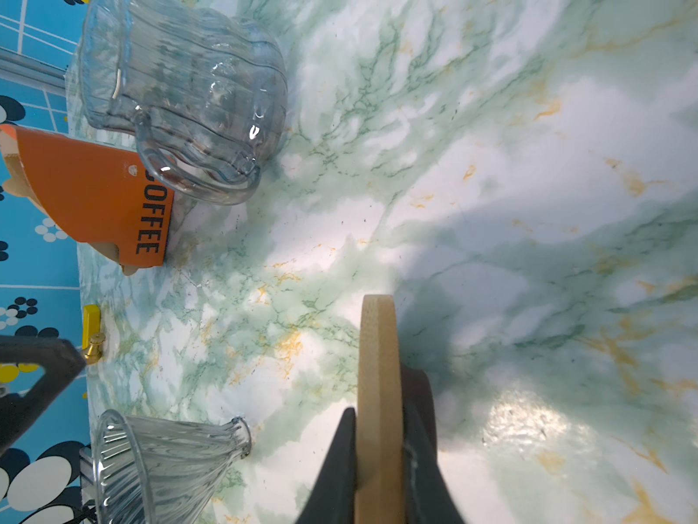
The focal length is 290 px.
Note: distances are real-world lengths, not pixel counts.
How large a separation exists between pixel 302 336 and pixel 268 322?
3.9 cm

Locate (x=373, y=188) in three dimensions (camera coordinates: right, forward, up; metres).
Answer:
(0.016, 0.171, 0.041)

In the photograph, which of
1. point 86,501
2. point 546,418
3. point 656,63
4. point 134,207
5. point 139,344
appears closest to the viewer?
point 656,63

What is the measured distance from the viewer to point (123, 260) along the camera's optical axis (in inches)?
12.61

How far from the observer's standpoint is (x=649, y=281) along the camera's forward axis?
3.76 inches

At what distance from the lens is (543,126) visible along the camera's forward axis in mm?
115

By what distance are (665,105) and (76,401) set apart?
0.925 meters

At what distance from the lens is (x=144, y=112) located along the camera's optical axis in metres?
0.164

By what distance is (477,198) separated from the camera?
133 millimetres

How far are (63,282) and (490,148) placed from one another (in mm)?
852

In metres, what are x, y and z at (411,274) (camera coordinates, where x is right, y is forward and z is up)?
(0.035, 0.157, -0.006)

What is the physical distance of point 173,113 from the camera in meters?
0.170

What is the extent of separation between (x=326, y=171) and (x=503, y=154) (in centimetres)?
10.9

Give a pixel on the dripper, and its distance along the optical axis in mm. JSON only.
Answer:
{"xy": [168, 463], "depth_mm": 199}

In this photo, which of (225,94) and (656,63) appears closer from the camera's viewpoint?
(656,63)

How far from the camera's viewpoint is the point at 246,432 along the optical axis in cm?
26.1

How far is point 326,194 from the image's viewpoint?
7.66 inches

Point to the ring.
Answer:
[376, 339]

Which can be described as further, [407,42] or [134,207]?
[134,207]

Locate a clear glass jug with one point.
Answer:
(186, 91)
